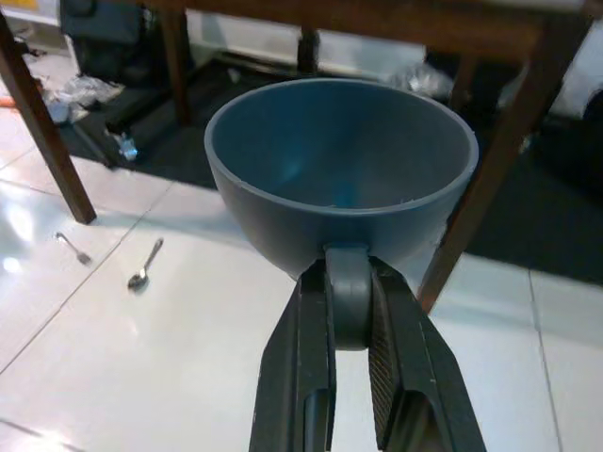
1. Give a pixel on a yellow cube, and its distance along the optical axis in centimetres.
not in view
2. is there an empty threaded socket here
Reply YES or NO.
NO
